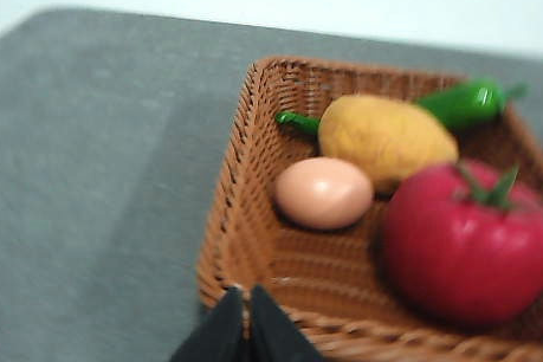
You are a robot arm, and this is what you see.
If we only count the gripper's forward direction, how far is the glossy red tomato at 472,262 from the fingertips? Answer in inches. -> 4.2
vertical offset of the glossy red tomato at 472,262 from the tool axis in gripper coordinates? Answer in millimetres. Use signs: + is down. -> 50
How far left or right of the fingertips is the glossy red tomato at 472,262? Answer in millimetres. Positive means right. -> 100
